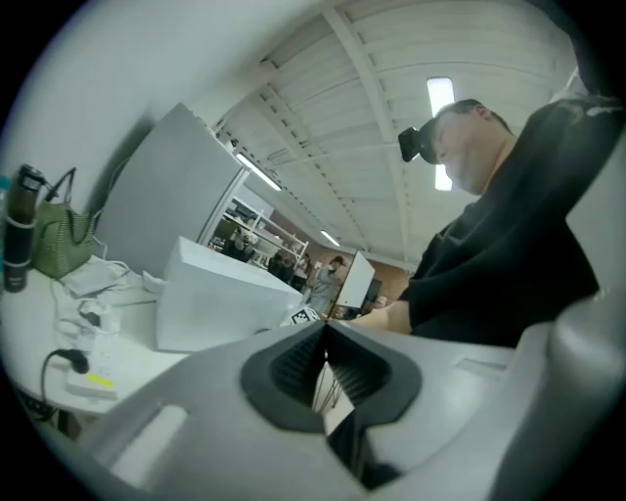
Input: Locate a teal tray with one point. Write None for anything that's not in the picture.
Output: None
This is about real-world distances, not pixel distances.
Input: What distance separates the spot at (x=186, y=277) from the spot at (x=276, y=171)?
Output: 3.58 m
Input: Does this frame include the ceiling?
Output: yes
